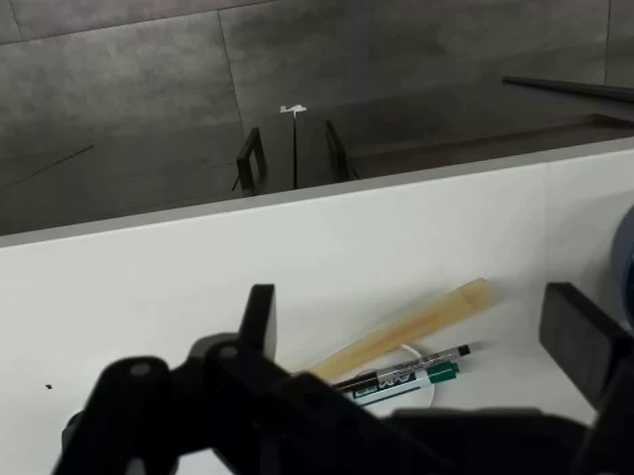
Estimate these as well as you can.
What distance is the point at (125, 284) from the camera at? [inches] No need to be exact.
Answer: 18 inches.
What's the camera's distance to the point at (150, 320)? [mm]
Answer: 467 millimetres.
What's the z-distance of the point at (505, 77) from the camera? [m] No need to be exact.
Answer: 1.24 metres.
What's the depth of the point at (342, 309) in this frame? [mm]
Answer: 468 millimetres.
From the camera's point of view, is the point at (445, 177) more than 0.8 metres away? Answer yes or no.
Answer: No.
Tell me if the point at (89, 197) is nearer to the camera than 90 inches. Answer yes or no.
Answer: Yes.
